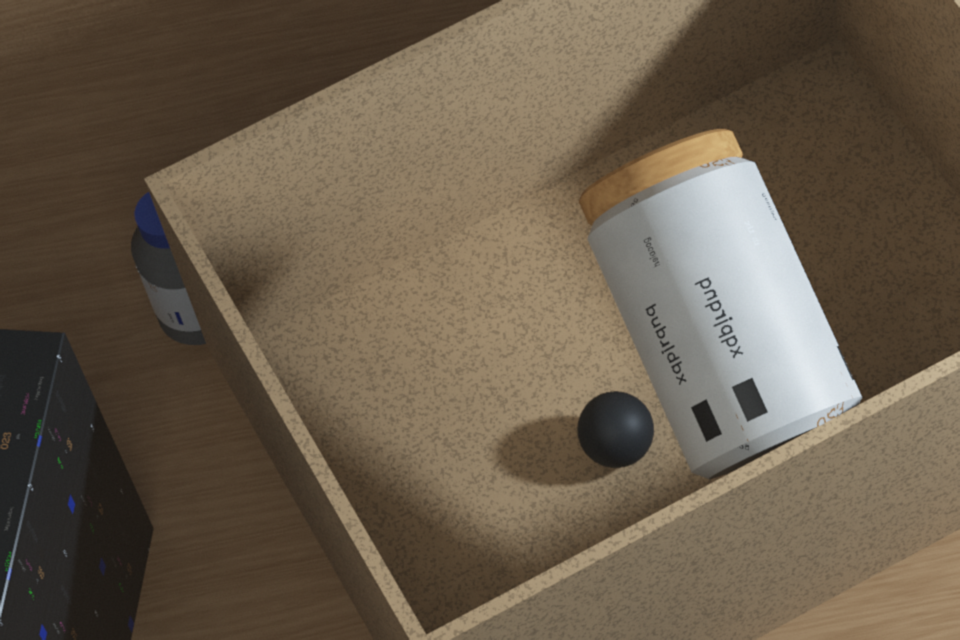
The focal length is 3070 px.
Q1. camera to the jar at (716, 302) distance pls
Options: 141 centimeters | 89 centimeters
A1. 141 centimeters

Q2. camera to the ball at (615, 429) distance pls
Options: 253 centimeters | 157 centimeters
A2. 157 centimeters

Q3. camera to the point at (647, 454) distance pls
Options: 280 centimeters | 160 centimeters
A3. 160 centimeters

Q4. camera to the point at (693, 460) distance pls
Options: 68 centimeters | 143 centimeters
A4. 143 centimeters

